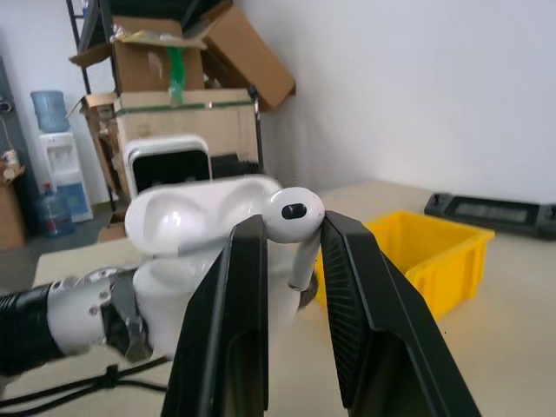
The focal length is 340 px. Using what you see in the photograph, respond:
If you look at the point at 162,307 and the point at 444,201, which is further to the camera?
the point at 444,201

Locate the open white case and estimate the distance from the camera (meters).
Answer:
(205, 208), 0.120 meters

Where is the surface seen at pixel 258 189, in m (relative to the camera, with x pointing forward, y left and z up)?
(0.127, 0.005, 0.006)

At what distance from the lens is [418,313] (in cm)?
6.2

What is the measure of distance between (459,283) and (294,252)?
1.085 feet

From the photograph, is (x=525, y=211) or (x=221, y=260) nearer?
(x=221, y=260)

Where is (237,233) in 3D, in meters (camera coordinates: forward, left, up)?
(0.080, 0.008, -0.006)

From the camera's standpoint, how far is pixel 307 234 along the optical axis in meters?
0.10

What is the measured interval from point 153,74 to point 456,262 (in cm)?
92.8

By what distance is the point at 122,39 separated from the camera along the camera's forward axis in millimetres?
902

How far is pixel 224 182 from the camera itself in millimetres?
128

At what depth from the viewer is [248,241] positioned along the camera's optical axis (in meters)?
0.07

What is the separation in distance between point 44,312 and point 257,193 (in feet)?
0.66

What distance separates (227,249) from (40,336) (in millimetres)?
231

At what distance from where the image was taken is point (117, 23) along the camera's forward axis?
110.4 centimetres

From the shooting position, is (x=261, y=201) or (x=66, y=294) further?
(x=66, y=294)

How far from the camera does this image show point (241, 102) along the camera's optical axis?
1087 mm

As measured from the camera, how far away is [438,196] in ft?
2.26
